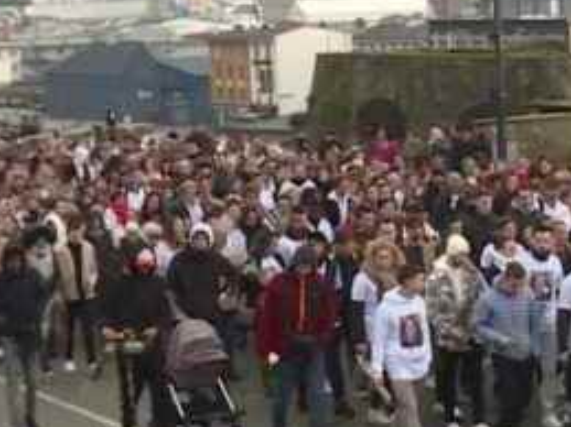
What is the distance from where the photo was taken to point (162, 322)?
12.9 m

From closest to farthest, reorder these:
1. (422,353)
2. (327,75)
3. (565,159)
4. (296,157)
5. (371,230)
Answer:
(422,353) → (371,230) → (296,157) → (565,159) → (327,75)

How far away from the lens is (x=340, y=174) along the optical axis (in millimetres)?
20120

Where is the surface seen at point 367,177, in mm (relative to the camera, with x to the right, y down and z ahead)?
(1019, -454, 19732)

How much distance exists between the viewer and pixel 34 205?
18707 millimetres

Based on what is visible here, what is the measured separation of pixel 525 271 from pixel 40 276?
452 centimetres

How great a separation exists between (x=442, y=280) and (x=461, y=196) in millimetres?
4995

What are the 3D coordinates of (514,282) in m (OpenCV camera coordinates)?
(1.82, 0.55, 12.50)

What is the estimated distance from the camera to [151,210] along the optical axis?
18116 millimetres

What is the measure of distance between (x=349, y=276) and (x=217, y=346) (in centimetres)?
212

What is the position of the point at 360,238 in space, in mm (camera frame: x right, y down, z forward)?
(715, 242, 15075)

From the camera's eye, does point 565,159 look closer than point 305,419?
No

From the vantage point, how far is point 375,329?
12.6 metres

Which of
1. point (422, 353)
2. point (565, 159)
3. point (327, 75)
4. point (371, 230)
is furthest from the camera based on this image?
point (327, 75)

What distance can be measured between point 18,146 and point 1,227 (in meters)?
13.0

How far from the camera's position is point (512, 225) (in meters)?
14.2

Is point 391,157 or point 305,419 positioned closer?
point 305,419

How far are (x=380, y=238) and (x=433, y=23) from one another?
5276cm

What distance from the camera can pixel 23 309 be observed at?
1358 cm

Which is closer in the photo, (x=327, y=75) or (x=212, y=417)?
(x=212, y=417)

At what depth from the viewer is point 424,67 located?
40.9 m

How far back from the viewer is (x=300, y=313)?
12603 mm

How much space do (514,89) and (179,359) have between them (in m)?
25.8
